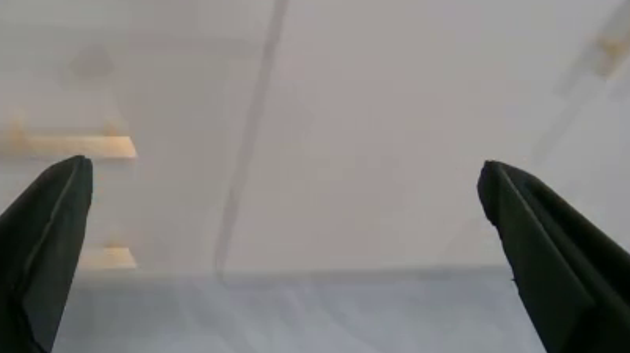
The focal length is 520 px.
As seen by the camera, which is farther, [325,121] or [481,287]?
[481,287]

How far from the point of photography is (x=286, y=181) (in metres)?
0.760

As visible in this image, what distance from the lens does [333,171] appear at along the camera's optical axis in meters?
0.774

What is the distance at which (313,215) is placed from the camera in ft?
2.781

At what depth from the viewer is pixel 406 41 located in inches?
24.30

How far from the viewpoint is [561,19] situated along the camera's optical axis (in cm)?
63.9

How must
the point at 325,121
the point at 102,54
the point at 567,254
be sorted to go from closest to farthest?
the point at 567,254, the point at 102,54, the point at 325,121

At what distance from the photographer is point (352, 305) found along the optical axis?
1006 mm

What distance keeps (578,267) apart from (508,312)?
3.577ft

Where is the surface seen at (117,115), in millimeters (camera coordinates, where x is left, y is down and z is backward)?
(232, -72, -579)

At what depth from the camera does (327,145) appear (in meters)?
0.725

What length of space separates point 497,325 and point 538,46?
61.8cm

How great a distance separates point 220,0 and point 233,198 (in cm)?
32.8

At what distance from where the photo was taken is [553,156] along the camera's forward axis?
855 mm

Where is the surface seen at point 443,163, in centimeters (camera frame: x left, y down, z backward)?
(-19.3, -2.0, -82.2)

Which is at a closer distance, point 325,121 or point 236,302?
point 325,121

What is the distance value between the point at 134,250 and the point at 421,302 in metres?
0.577

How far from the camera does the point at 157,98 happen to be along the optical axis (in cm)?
57.8

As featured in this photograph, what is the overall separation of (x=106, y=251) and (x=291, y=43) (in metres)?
0.441

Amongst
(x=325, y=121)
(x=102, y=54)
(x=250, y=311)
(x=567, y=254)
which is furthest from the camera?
(x=250, y=311)

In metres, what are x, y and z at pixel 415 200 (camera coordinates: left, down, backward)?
(-0.162, 0.038, -0.879)

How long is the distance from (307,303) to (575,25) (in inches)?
24.51

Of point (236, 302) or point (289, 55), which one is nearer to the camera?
point (289, 55)
